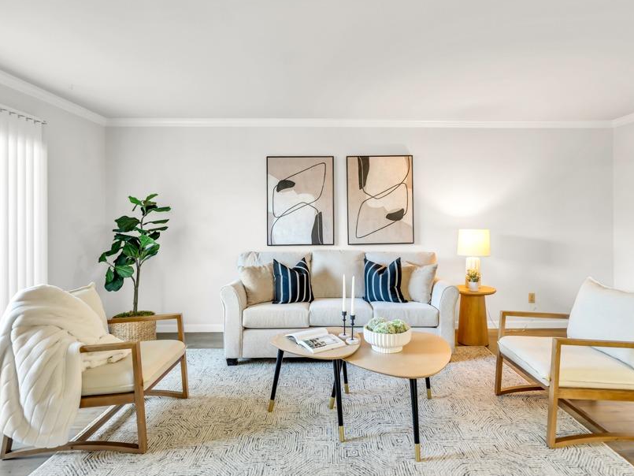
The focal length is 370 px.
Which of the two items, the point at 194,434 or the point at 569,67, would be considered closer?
the point at 194,434

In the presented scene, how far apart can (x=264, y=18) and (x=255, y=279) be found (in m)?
2.20

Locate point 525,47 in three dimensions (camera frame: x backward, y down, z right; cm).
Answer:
(-249, -132, 145)

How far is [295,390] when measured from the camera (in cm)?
281

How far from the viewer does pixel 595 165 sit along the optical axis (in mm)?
4237

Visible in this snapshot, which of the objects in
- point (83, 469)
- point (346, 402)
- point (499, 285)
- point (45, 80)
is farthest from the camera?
point (499, 285)

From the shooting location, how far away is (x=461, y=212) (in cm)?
434

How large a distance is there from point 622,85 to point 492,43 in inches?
65.1

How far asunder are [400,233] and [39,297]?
3.37 m

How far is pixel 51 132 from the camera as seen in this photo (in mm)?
3714

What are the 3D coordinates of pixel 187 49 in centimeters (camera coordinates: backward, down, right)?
(-266, -131, -89)

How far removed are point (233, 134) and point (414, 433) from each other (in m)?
3.71

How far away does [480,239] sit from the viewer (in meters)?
3.77

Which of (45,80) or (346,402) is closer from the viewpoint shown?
(346,402)

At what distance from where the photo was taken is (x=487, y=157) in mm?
4313

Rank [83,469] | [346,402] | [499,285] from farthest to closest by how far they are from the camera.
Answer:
[499,285] > [346,402] > [83,469]

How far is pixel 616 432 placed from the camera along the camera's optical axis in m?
2.10

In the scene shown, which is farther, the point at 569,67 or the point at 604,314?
the point at 569,67

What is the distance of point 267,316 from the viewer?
3.36 m

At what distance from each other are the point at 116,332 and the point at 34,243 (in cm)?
105

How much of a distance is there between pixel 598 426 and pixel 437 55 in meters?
2.69

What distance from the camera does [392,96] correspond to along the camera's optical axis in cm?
352

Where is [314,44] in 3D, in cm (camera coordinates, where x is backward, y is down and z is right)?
(-254, -131, -1)
